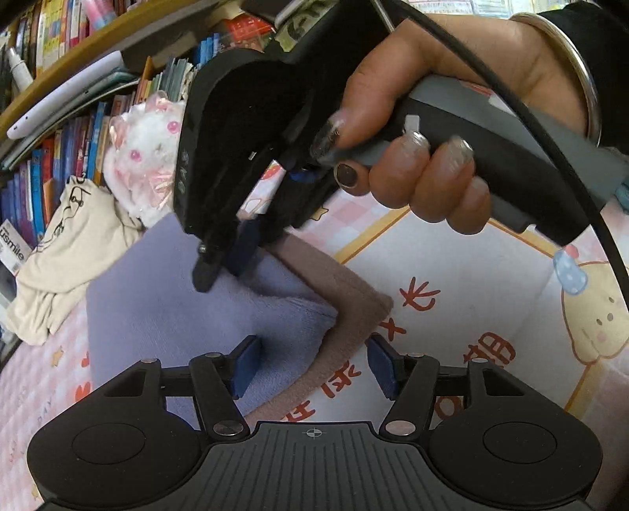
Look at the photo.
Where in the image do you see the pink checked printed sheet, and how far from the camera (in inches)?
<491, 282>, 6.7in
The spot at <246, 121> and the spot at <458, 259>: distance? Tell me briefly.
Straight line: 6.5in.
How far would I have to move to get from the spot at <477, 243> to the spot at <440, 268> in a straight line? Tell me briefly.
Around 1.5in.
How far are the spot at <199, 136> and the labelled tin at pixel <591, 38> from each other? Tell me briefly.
I don't see any labelled tin in this image.
At which pixel can you see a white plush rabbit, and how far away, in inches?
<144, 165>, 12.4in
Is there a crumpled cream cloth bag in this image?
yes
